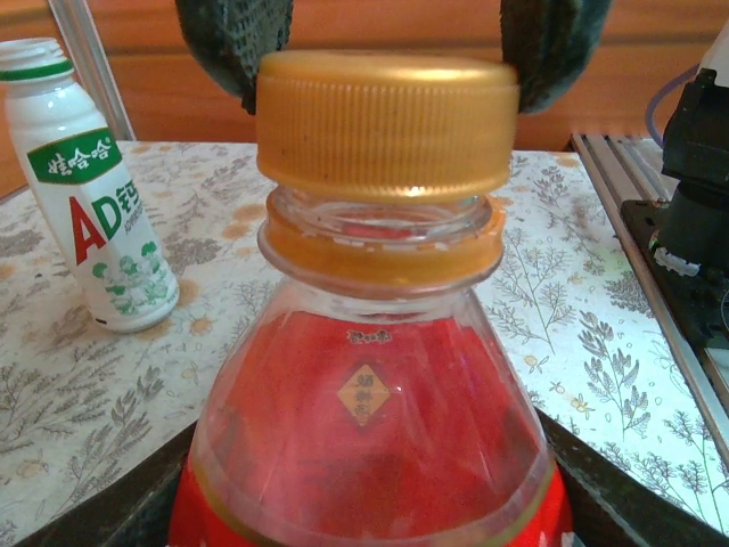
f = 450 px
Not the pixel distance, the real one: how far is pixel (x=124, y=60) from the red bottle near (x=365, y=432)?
0.813 meters

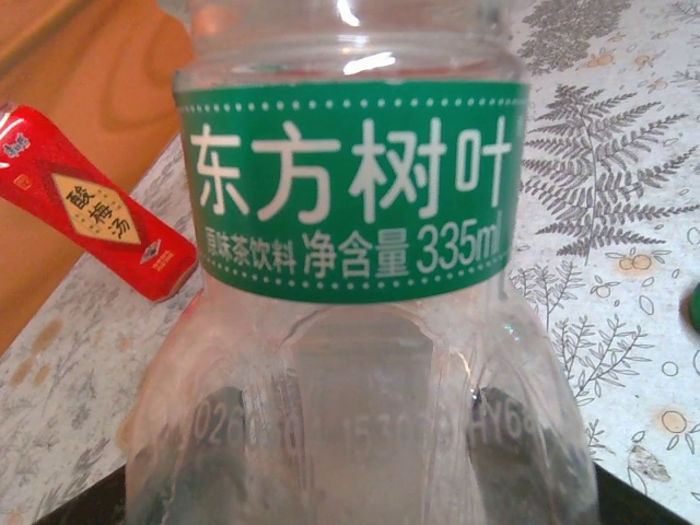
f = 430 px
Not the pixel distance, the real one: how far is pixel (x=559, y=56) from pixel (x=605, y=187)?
0.150 meters

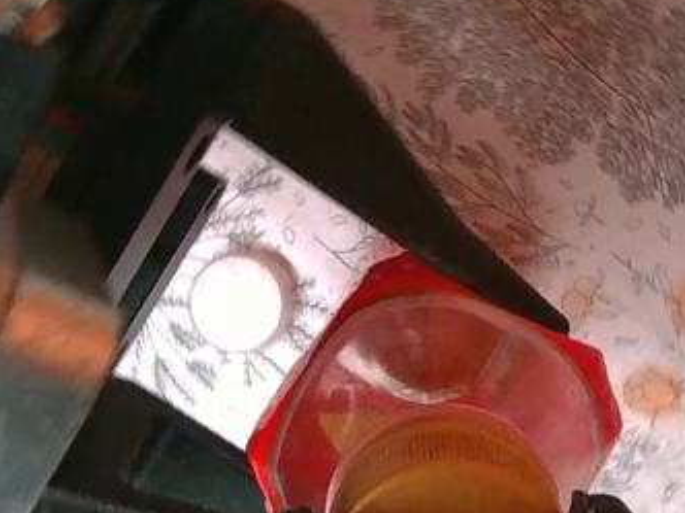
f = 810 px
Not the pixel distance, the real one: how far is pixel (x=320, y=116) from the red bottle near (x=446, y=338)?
0.043 meters

